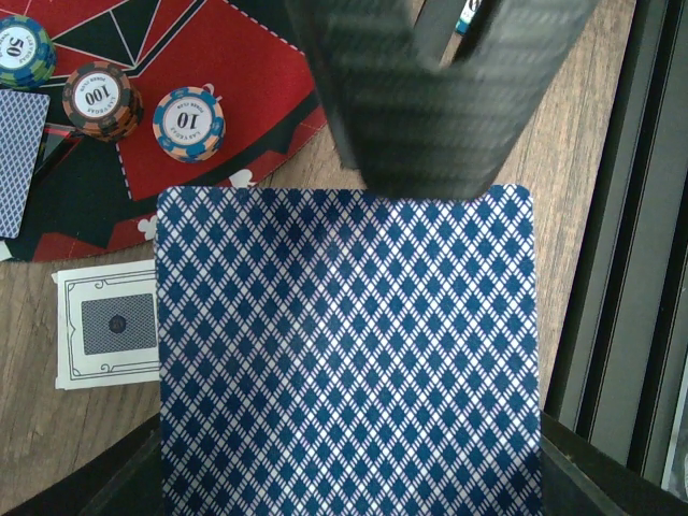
camera range to the white bordered card @ (108, 323): 22.3 centimetres
nearer item, the spot at pixel (267, 91) vs the spot at pixel (571, 444): the spot at pixel (571, 444)
farther object (the spot at pixel (606, 42) | the spot at pixel (526, 346)): the spot at pixel (606, 42)
measured distance the white bordered card @ (108, 323) to the spot at pixel (526, 346): 22.1 centimetres
depth to the spot at pixel (538, 147): 23.9 centimetres
the spot at pixel (135, 406) depth from viewpoint: 23.8 centimetres
camera range to the spot at pixel (624, 167): 23.6 centimetres
